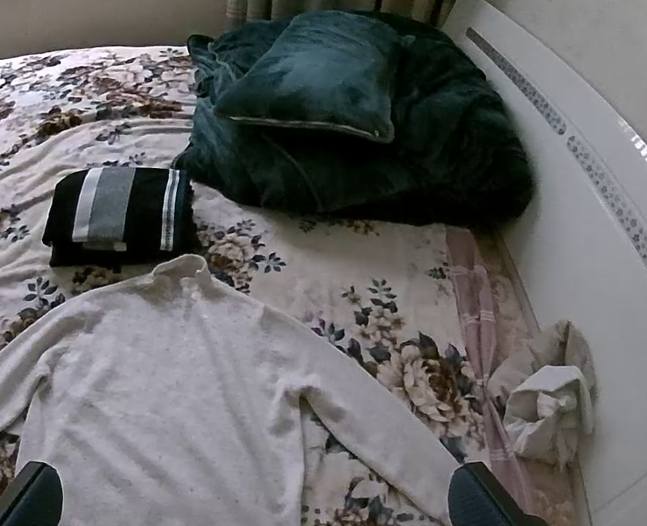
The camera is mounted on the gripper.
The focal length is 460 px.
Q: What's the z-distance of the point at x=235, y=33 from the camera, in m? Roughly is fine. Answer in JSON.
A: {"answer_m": 1.42}
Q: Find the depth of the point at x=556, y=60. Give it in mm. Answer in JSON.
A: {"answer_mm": 1084}
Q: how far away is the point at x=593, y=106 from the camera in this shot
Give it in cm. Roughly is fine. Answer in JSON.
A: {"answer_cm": 95}
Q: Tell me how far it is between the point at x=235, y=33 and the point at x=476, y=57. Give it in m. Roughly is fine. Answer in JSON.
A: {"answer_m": 0.83}
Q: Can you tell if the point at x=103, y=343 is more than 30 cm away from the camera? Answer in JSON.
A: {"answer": true}
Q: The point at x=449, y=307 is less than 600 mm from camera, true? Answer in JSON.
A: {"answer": false}
